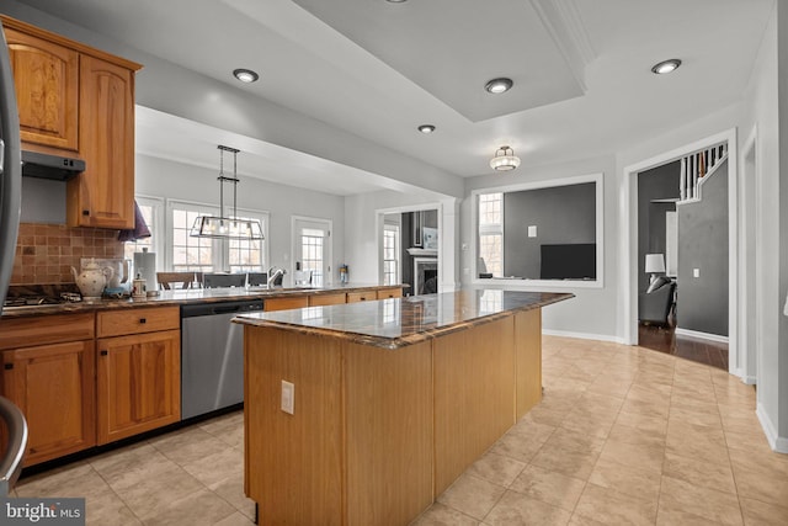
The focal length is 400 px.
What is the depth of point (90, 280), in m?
2.492
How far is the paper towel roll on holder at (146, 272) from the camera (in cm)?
295.3
